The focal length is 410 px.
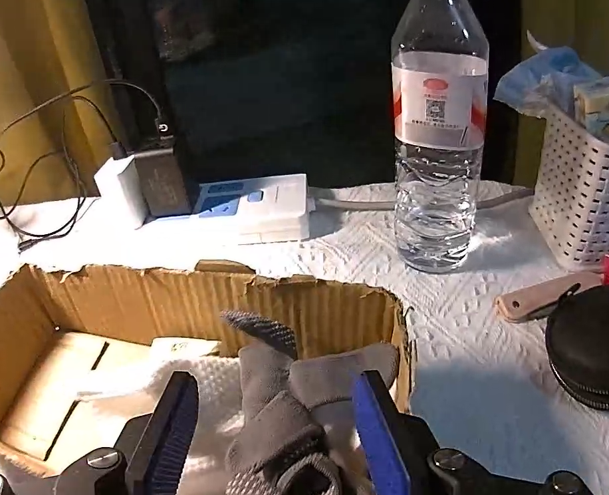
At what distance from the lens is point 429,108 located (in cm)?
22.6

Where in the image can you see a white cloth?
[201,390]

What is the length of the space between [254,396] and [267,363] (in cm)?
1.9

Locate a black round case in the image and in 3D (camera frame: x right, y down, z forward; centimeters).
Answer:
(607, 350), at (17.5, 5.5, 18.2)

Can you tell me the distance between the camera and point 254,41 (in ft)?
2.230

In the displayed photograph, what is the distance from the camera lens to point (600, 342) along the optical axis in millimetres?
187

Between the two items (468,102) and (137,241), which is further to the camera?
(137,241)

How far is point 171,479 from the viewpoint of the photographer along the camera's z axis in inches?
3.18

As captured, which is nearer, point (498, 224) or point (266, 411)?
point (266, 411)

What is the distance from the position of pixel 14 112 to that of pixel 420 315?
1.813 feet

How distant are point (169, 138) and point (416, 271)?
0.745 ft

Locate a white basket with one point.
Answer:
(600, 191)

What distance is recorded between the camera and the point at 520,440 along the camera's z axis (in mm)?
190

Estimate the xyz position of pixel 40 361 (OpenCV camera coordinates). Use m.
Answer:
(-0.198, 0.084, 0.253)

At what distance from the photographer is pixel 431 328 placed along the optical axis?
0.863 feet

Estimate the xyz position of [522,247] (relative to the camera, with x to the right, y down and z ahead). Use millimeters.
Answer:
(187, -3, 316)

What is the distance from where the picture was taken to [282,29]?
0.678 m

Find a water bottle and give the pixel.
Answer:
(437, 118)

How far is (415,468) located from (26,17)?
0.592 metres

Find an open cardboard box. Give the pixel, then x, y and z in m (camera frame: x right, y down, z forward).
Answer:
[321, 304], at (0.009, 0.030, 0.213)

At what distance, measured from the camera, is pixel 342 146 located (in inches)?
33.59

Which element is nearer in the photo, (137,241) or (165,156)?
(165,156)

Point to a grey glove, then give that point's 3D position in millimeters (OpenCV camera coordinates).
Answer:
(281, 430), at (-9, 80, 167)
